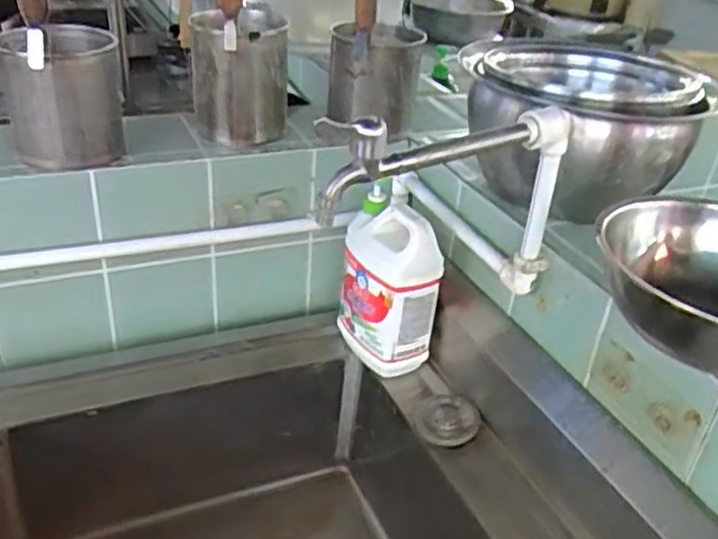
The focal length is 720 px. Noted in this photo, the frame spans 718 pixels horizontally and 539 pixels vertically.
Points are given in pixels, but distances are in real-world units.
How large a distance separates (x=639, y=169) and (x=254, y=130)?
1.499 ft

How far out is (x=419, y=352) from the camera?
96.2 cm

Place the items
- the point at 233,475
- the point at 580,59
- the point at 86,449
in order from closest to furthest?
the point at 580,59, the point at 86,449, the point at 233,475

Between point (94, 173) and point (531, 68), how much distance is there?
1.757 ft

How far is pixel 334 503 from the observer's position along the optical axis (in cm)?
104.8

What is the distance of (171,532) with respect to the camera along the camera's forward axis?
1.027 metres

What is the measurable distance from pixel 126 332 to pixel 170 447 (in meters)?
0.176

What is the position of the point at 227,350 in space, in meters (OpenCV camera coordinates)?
(-0.182, 0.113, 0.999)

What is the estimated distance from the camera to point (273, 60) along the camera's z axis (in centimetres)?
86.6

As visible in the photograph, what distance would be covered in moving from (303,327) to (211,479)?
25.8cm

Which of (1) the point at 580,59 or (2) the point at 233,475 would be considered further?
(2) the point at 233,475

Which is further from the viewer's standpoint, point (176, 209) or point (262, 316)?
point (262, 316)

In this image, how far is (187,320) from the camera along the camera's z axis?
1053 millimetres

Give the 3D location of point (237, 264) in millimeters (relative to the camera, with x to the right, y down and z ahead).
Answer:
(-172, -7, 1019)

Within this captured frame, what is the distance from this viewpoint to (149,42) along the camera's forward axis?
65.23 inches

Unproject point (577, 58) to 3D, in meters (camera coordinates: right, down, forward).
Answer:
(0.257, -0.249, 0.856)

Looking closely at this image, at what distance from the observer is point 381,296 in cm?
91.4

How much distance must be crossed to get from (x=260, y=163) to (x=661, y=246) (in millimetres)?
493

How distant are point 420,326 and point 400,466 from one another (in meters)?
0.299

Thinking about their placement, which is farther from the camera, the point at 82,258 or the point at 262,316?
the point at 262,316

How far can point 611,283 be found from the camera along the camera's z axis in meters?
0.697

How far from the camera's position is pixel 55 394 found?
90.9 centimetres

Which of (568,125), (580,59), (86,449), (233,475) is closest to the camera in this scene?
(568,125)
